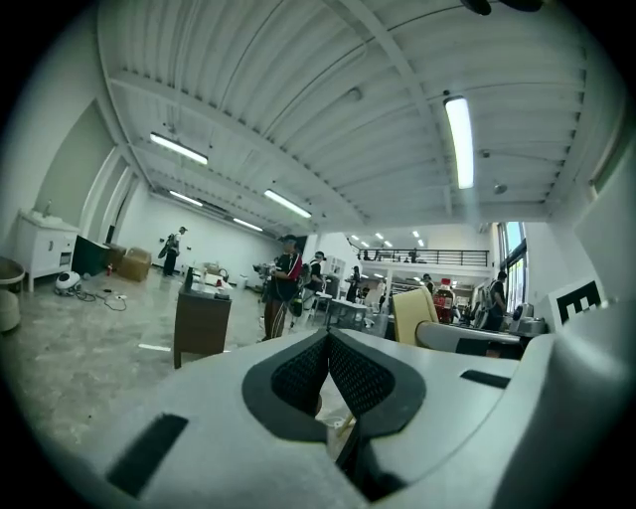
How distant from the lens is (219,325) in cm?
114.2

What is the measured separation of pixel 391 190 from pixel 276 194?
2146mm

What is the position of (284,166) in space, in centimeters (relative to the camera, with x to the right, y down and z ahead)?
(-60.1, -138.6, 212.9)

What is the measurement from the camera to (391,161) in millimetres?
1798

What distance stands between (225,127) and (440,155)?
8.845 feet

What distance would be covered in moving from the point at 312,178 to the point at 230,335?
2.848 metres

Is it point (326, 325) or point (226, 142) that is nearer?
point (226, 142)

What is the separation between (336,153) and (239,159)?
1.818 m

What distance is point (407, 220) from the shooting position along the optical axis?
288.9cm

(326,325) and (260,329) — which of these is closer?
(260,329)

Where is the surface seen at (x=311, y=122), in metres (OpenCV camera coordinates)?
(-0.139, -1.602, 1.477)

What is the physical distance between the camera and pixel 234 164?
8.135 feet

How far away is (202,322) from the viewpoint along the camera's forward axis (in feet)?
3.403

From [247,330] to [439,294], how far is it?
2.757 m

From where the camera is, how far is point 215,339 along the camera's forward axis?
110.8 cm

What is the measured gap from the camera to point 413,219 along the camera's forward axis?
9.192 feet

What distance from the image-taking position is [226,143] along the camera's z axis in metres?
1.925

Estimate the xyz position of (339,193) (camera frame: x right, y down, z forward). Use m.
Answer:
(0.330, -1.237, 2.898)

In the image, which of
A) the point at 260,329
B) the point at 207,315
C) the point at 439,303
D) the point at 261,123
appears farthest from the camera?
the point at 260,329

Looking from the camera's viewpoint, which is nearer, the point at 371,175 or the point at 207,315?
the point at 207,315

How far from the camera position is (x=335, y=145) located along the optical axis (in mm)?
1774

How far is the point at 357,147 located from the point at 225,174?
9.714ft

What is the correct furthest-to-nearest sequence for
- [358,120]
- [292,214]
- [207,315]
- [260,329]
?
[292,214], [260,329], [358,120], [207,315]
